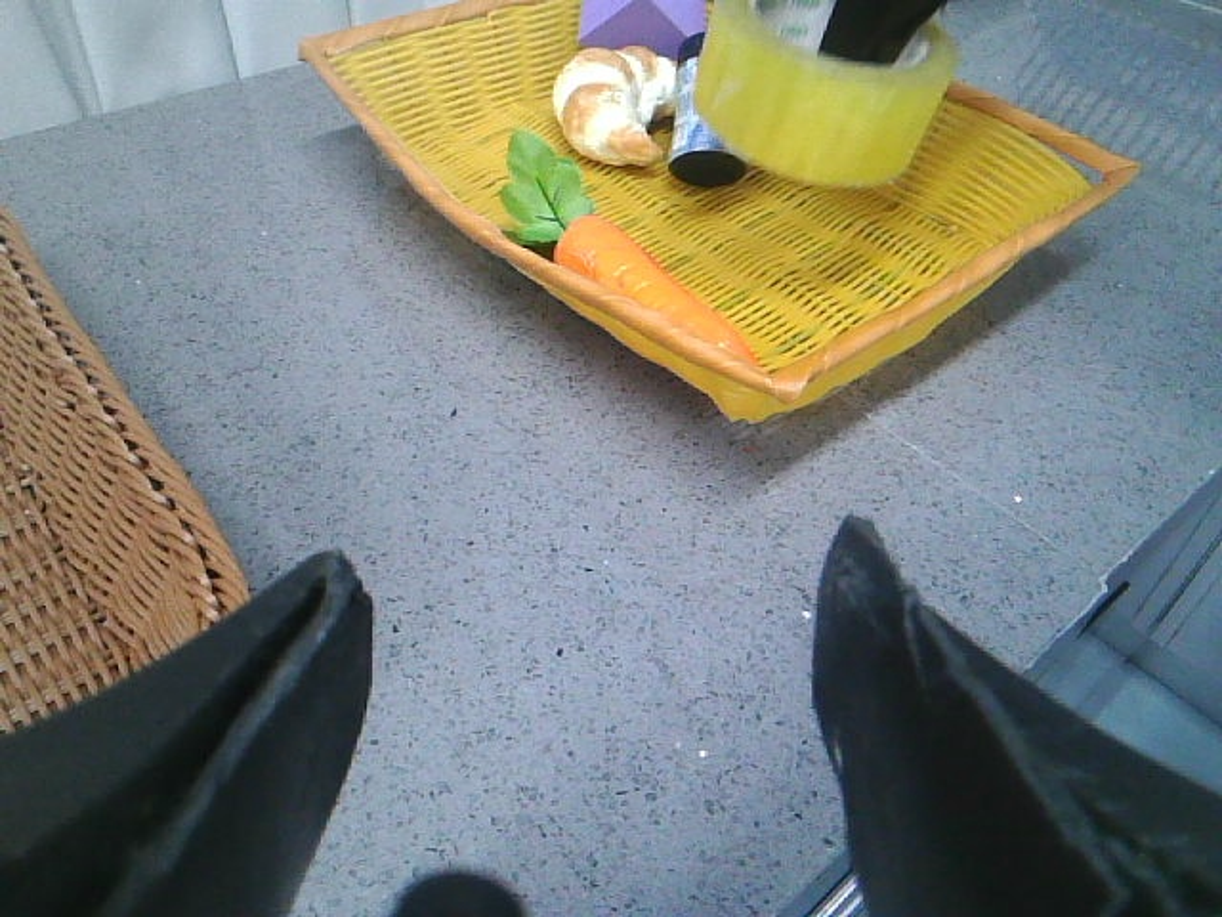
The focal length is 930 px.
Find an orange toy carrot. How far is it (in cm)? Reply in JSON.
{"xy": [548, 205], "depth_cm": 49.1}
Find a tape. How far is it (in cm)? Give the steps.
Pixel: (816, 119)
Edge pixels: (698, 81), (935, 111)
Apparent span = sqrt((935 - 698)^2 + (111 - 81)^2) = 239 px
Real span: about 10.4 cm
Depth = focal length * real span / apparent span = 930 * 10.4 / 239 = 40.5 cm
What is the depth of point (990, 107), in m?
0.524
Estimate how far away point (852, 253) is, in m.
0.523
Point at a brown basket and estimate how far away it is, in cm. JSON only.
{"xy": [121, 568], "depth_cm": 32.2}
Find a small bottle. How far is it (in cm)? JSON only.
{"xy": [701, 161], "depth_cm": 54.3}
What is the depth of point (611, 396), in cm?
44.6
